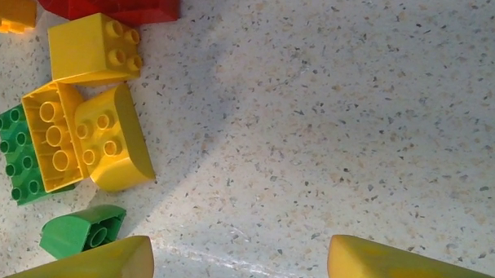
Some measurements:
If the picture loses rows of pixels from its bottom, does the yellow brick at (93,48) outlast the small green lego at (75,232)? Yes
Is nudging the yellow brick at (93,48) to the left in the camera frame the way to close the gap between it and the gripper? No
If the small green lego at (75,232) slid a bit rightward in the camera's view, would the room between it and the gripper become larger or smaller? Smaller
